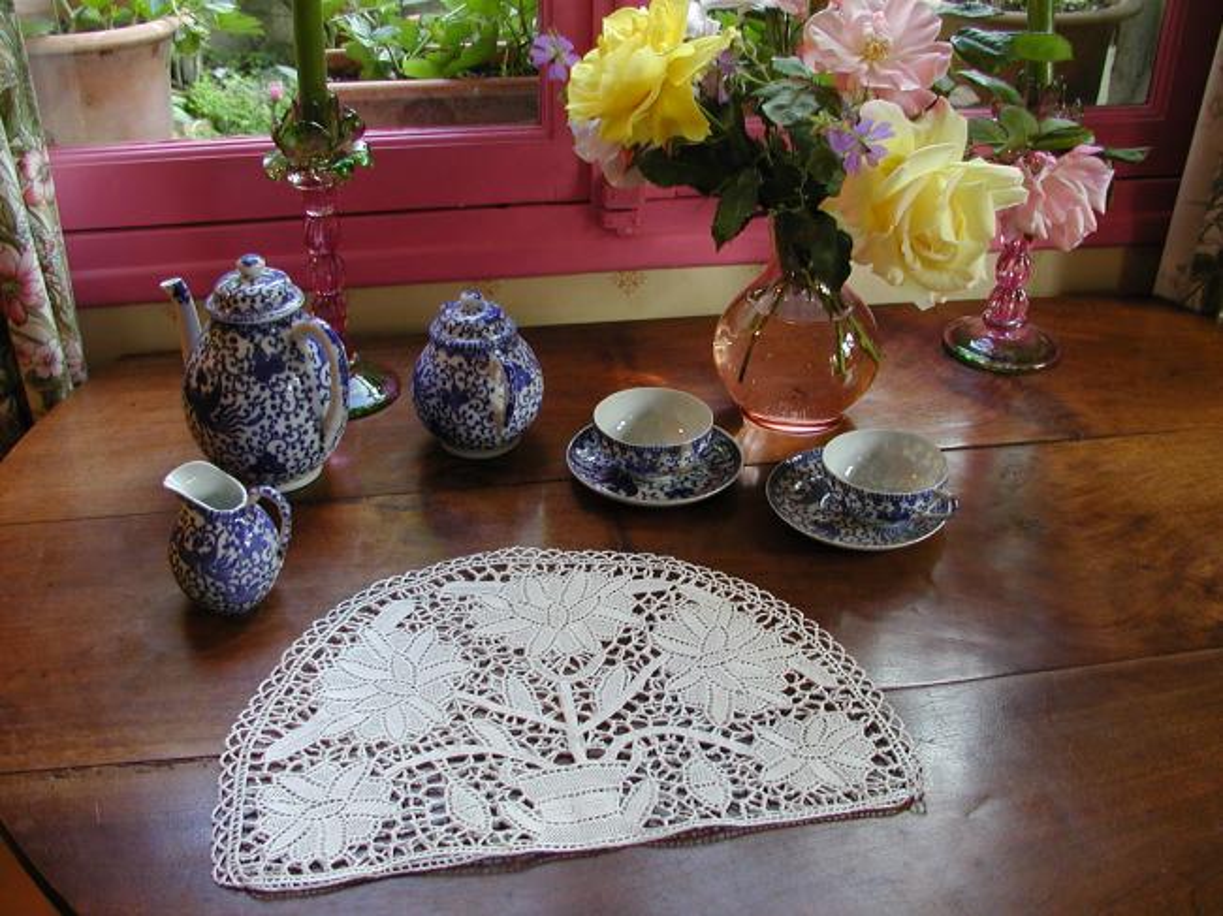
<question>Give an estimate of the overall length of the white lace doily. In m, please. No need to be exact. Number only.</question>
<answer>0.4</answer>
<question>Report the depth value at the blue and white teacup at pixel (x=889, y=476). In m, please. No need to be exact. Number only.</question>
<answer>1.4</answer>
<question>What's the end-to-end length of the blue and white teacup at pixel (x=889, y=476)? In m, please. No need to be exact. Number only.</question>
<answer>0.1</answer>
